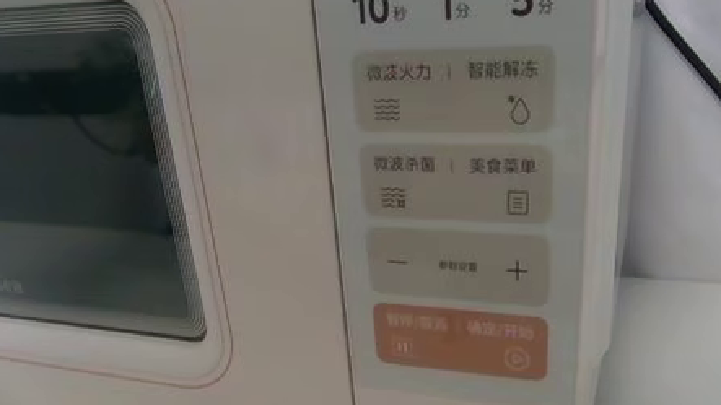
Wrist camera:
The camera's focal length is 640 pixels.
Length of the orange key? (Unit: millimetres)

57 mm or so.

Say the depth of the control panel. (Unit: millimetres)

Estimated at 187 mm.

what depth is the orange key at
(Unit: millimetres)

Maybe 207 mm.

